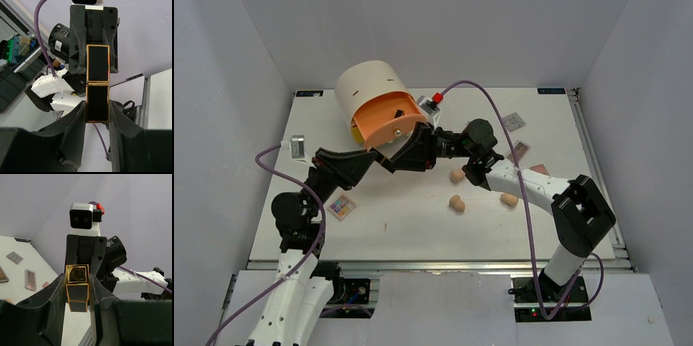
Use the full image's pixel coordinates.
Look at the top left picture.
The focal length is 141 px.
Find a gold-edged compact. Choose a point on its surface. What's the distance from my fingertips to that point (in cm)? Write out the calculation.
Where the fingertips would meet: at (98, 103), depth ≈ 14.9 cm
Gold-edged compact: at (97, 68), depth ≈ 13.6 cm
Ahead = object depth - fingertip depth = 13.6 - 14.9 = -1.3 cm
Right of the fingertips ≈ 0.0 cm
Down from the fingertips ≈ -3.6 cm
Straight-line distance = √(ahead² + right² + down²) = √((-1.3)² + 0.0² + (-3.6)²) = 3.8 cm
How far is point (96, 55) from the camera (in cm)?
13.6
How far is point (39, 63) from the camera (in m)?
2.466
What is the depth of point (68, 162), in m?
0.071
